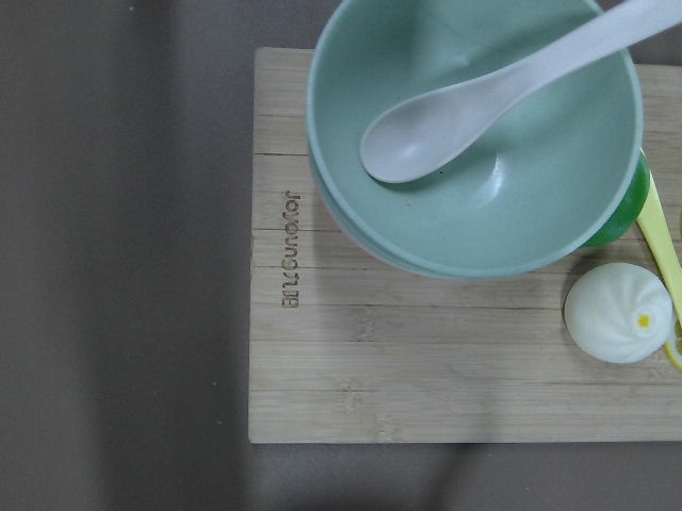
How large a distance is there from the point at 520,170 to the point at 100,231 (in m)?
0.24

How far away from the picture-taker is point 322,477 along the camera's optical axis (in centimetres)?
30.9

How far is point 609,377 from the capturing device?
31.4 cm

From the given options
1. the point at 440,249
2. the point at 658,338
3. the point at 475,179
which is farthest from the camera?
the point at 658,338

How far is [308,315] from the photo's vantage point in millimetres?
300

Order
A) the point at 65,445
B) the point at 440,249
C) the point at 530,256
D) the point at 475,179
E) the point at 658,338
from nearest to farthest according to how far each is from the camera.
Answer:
1. the point at 530,256
2. the point at 440,249
3. the point at 475,179
4. the point at 658,338
5. the point at 65,445

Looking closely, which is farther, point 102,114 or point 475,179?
point 102,114

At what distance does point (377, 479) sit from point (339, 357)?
0.08 meters

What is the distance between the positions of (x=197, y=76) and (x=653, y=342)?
0.31 m

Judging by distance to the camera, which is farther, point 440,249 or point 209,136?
point 209,136

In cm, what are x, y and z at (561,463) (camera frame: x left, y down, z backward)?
(-14.0, 13.5, -31.6)

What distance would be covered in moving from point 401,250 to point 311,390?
14.4cm

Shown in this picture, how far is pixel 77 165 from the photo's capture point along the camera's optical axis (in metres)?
0.30

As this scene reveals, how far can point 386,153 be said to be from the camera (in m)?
0.24

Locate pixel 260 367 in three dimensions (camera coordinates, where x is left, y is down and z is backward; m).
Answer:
(0.050, 0.069, -0.300)

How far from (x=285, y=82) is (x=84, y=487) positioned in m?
0.28

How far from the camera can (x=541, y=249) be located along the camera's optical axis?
0.20 metres

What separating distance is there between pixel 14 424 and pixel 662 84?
0.46 metres

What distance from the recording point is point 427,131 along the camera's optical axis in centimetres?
23.5

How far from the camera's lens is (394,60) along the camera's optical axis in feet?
0.78

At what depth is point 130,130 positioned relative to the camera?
299 millimetres

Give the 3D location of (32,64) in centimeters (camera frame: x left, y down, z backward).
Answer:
(18.7, -11.4, -29.6)
